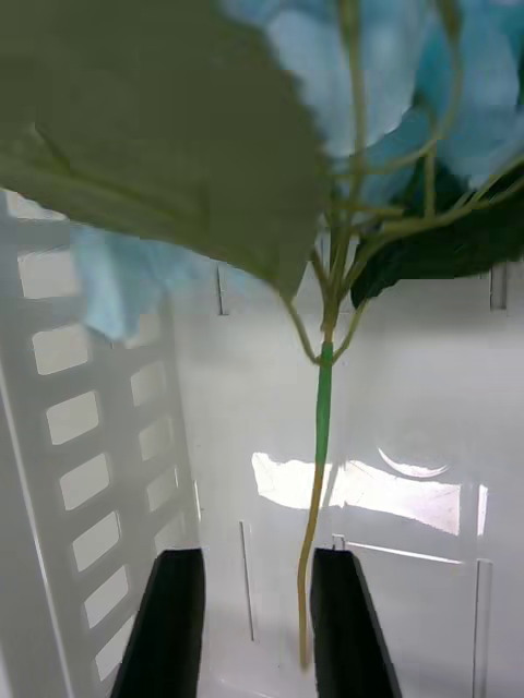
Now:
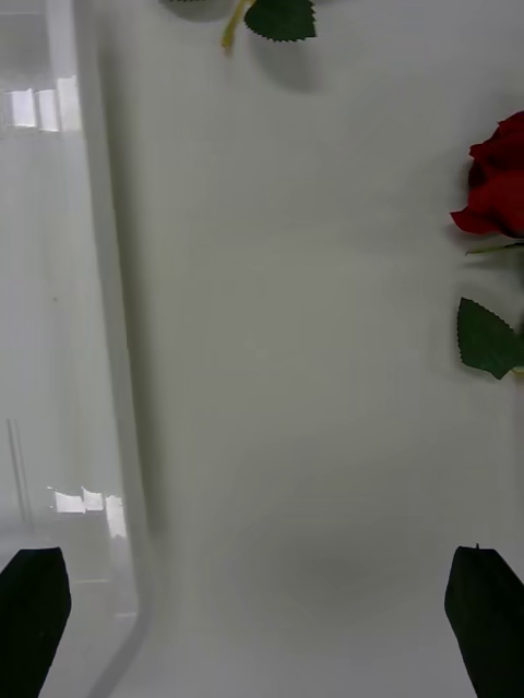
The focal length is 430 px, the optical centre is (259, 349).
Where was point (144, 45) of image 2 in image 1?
out of view
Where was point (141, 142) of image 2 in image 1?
out of view
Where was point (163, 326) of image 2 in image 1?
out of view
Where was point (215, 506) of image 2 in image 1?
out of view
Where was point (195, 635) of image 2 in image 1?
out of view
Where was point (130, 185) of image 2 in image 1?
out of view
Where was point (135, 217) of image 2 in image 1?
out of view
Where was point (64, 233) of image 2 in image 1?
out of view
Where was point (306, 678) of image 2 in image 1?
out of view
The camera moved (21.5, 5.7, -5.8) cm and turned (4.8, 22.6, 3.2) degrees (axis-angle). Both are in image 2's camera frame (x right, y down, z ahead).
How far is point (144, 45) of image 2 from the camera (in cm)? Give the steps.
Match in image 1: out of view, so can't triangulate
Depth ~ 22.8 cm
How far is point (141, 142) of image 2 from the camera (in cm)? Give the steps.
Match in image 1: out of view, so can't triangulate
Depth ~ 23.5 cm
